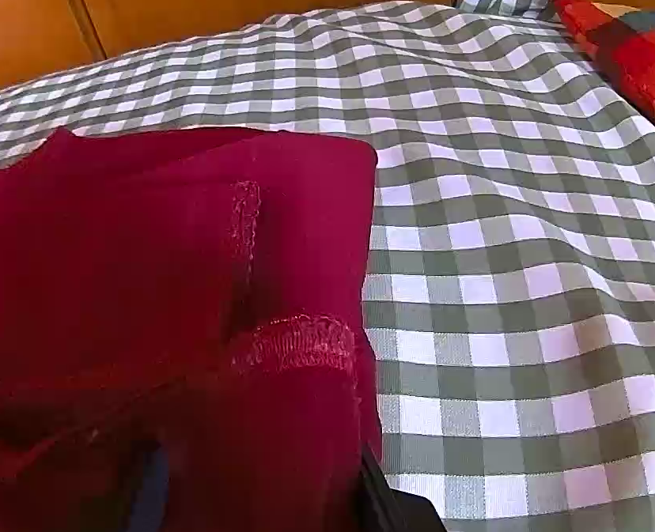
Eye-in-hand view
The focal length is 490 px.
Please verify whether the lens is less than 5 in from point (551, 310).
No.
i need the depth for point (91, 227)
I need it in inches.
7.8 in.
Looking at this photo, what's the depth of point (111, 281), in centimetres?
18.0 cm.
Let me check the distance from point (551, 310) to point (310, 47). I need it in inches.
10.2 in.
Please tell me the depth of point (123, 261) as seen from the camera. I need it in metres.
0.186 m.
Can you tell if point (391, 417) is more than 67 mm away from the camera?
Yes.
